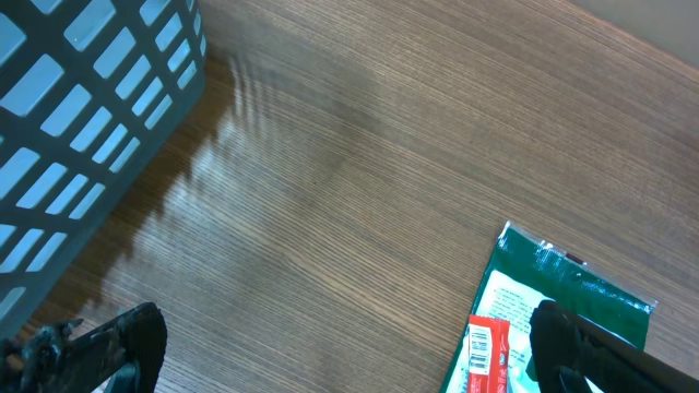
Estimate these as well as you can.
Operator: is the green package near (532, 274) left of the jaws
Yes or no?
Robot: No.
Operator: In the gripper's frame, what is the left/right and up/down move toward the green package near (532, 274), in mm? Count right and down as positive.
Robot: 151, 114
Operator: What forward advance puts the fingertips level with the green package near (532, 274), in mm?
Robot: 164
